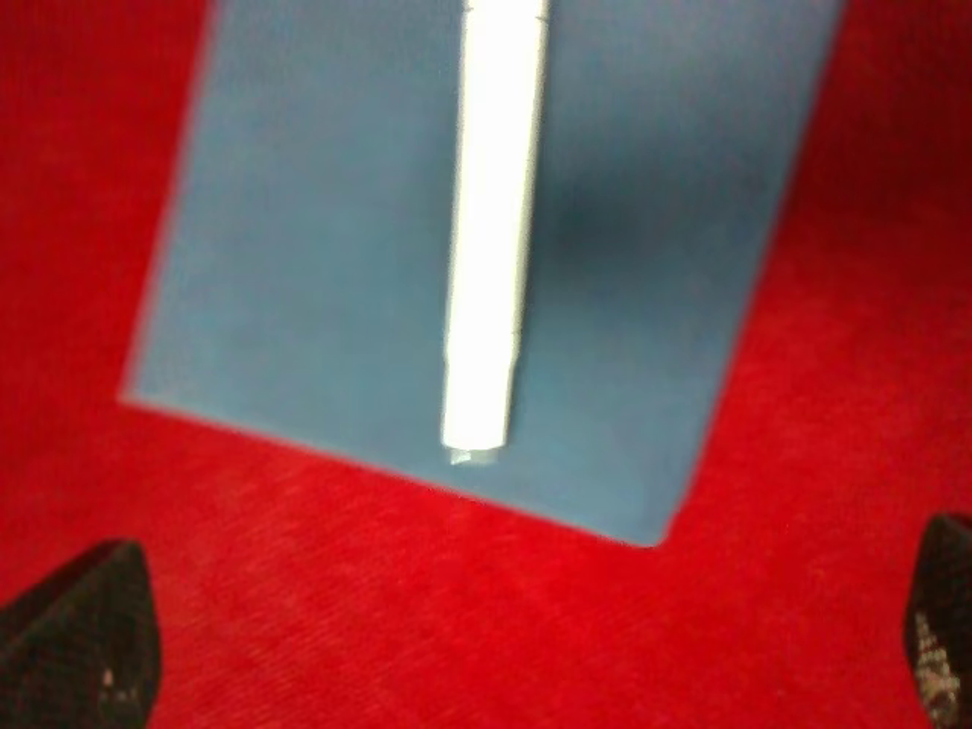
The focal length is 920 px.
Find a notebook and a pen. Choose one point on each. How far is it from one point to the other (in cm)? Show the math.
Notebook: pixel (304, 274), depth ≈ 25.1 cm
Pen: pixel (494, 228), depth ≈ 24.4 cm
Offset in the image plane ≈ 5.3 cm
Depth offset = 25.1 - 24.4 = 0.7 cm
Total distance = sqrt(offset in the image plane^2 + depth offset^2) = sqrt(5.3^2 + 0.7^2) = 5.3 cm
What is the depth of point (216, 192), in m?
0.248
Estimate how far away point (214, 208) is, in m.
0.249
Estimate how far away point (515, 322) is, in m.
0.253
